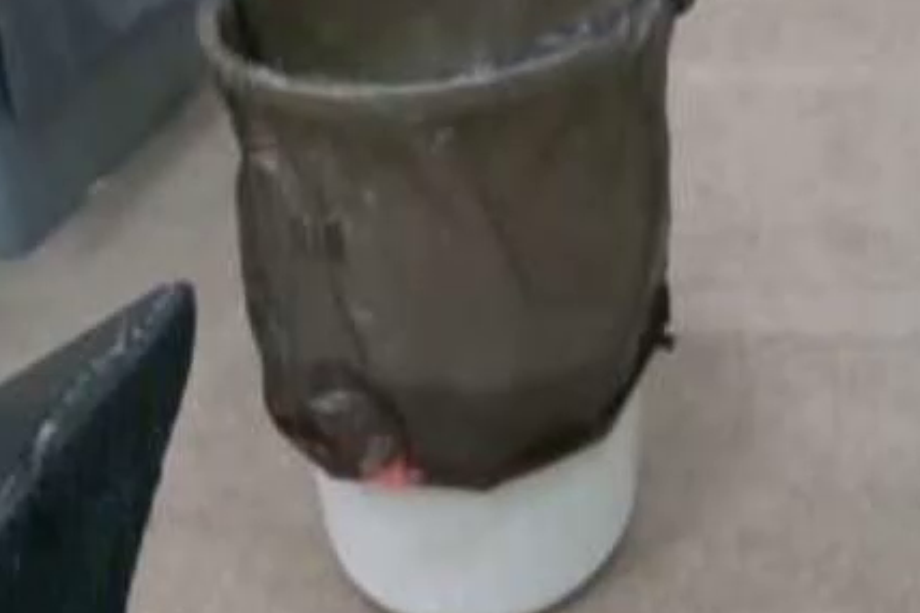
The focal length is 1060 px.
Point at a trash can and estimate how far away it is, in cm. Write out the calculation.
Pixel: (463, 368)
Endpoints: (245, 284), (667, 244)
Apparent size = √((667 − 245)² + (284 − 244)²) = 424 px
Physical size ≈ 21.0 cm
Depth = focal length × physical size / apparent size = 1060 × 21.0 / 424 = 52.5 cm
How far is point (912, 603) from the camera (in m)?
0.55
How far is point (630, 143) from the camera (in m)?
0.50
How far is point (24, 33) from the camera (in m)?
0.85
